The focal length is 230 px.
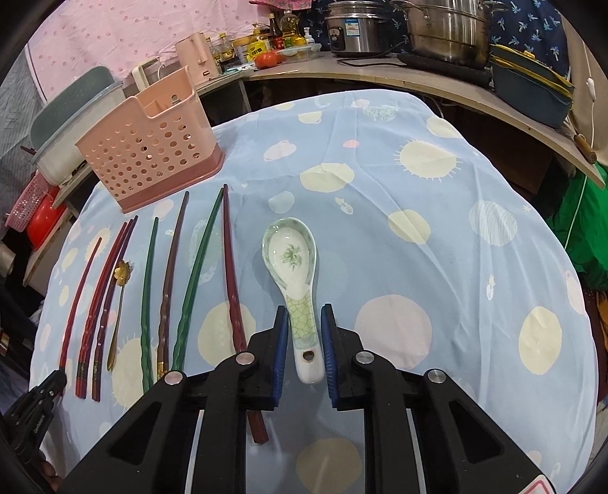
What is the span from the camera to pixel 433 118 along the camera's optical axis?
24.2 cm

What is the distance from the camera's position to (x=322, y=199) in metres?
0.20

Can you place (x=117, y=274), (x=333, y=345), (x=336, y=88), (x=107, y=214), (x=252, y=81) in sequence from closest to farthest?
(x=333, y=345) < (x=117, y=274) < (x=107, y=214) < (x=336, y=88) < (x=252, y=81)

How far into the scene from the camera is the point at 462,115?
40.4cm

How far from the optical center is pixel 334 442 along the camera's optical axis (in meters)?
0.10

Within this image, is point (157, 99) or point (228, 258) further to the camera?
point (157, 99)

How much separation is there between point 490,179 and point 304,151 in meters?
0.21

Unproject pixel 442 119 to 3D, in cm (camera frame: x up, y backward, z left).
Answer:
(18.1, -23.7, -18.3)

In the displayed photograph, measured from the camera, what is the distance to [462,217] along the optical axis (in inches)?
6.23

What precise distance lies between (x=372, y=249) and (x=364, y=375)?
102 millimetres

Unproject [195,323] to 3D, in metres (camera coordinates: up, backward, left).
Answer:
(-0.049, -0.154, 0.080)

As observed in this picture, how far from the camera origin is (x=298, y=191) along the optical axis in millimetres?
209

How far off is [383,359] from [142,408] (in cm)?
8.3

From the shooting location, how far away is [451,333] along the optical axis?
4.48 inches

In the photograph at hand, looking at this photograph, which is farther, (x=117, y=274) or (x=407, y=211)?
(x=117, y=274)

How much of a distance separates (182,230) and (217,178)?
8.3cm

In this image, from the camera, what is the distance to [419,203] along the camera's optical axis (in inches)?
6.92
